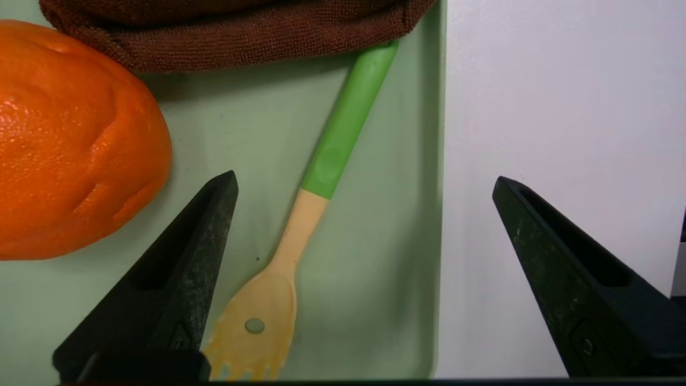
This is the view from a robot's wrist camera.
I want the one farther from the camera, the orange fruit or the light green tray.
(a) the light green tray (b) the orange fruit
a

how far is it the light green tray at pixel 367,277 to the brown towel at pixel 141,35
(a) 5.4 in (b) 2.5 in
a

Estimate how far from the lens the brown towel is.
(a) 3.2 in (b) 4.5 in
b

